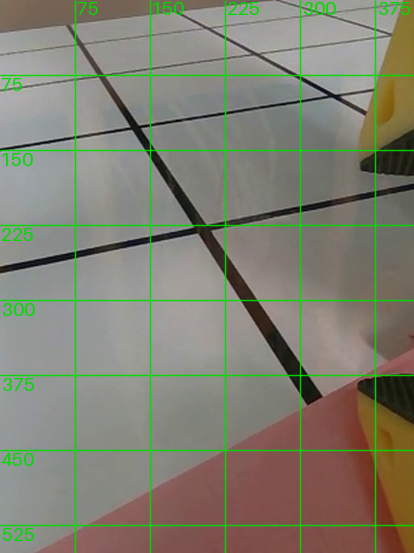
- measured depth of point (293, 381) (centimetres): 11.4
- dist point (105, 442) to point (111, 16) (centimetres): 53.9
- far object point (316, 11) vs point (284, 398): point (316, 11)
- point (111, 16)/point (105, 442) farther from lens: point (111, 16)
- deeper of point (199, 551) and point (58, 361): point (58, 361)
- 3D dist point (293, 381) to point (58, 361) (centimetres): 5.3
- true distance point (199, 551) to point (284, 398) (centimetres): 3.6
